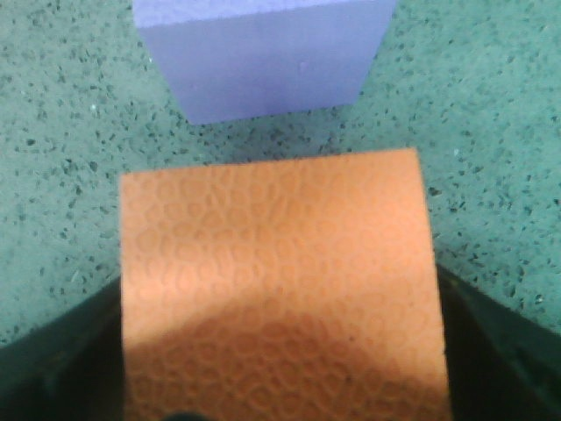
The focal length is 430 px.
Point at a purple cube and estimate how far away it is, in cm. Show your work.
Position in the image: (234, 59)
Edges: (155, 61), (371, 61)
Span in the image = 371 - 155 = 216 px
Real span ≈ 5.9 cm
Depth = focal length · real span / span in the image = 430 · 5.9 / 216 = 11.7 cm
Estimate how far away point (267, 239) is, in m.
0.081
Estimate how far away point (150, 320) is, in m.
0.077
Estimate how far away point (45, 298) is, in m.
0.137
